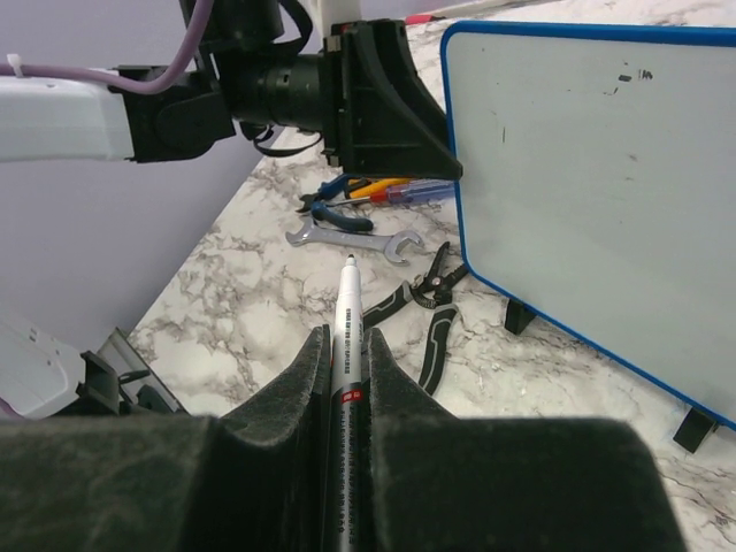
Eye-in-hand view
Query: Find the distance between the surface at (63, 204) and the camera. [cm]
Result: about 65.9 centimeters
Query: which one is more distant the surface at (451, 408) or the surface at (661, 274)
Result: the surface at (451, 408)
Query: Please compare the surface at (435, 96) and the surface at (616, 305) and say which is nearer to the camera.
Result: the surface at (616, 305)
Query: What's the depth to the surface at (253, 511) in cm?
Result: about 5.5 centimeters
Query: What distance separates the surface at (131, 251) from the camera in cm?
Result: about 74.0 centimeters
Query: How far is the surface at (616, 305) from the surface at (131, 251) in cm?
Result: about 71.7 centimeters
